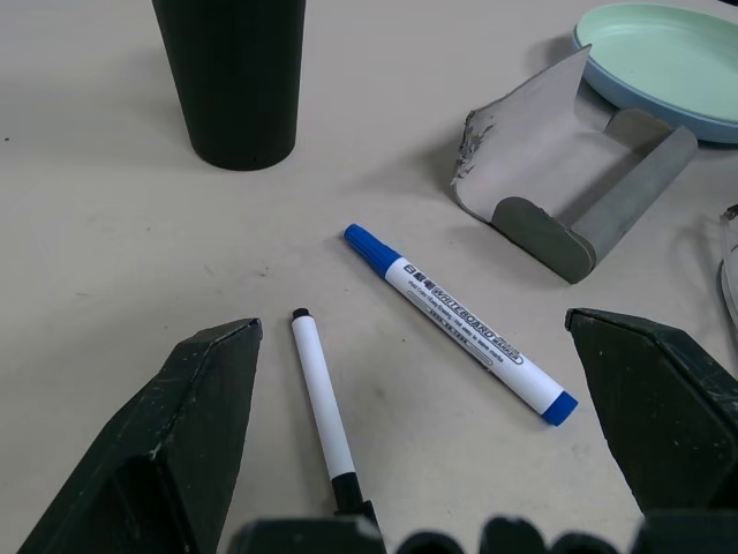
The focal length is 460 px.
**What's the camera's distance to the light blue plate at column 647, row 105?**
about 28.1 cm

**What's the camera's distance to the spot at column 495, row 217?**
about 21.2 cm

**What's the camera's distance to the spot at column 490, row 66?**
about 31.6 cm

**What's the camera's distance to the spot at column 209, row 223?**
about 19.5 cm

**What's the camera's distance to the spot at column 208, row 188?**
about 20.7 cm

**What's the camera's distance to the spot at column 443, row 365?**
about 16.9 cm

